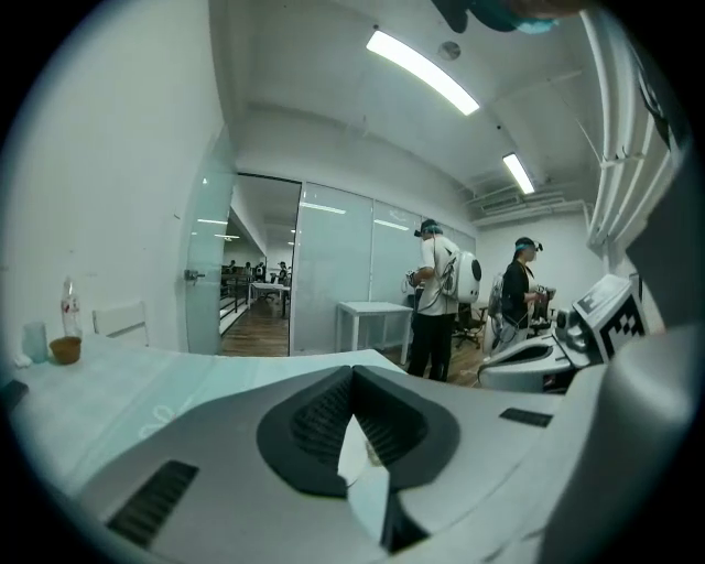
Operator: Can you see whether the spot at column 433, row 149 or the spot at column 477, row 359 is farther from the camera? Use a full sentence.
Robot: Of the pair the spot at column 433, row 149 and the spot at column 477, row 359, the one farther out is the spot at column 433, row 149.
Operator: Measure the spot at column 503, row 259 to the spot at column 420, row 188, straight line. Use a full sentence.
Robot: As the crow flies, the spot at column 503, row 259 to the spot at column 420, row 188 is 2.66 metres.
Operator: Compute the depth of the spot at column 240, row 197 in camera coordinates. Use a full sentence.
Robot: The camera sees the spot at column 240, row 197 at a depth of 2.27 metres.
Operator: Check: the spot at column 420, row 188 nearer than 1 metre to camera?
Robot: nope
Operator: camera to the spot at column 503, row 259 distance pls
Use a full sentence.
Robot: In this image, the depth of the spot at column 503, row 259 is roughly 3.13 metres.
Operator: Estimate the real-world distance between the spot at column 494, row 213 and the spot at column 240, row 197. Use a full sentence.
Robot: The segment joining the spot at column 494, row 213 and the spot at column 240, row 197 has a length of 5.29 metres.
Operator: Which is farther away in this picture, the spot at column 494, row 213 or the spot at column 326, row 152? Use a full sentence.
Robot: Comparing the spot at column 494, row 213 with the spot at column 326, row 152, the object at greater depth is the spot at column 494, row 213.
